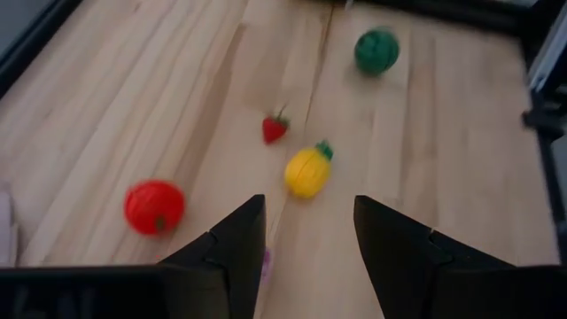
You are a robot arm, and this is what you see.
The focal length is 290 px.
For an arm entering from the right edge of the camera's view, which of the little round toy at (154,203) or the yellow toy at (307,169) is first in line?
the yellow toy
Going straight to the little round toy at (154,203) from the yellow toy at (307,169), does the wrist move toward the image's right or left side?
left
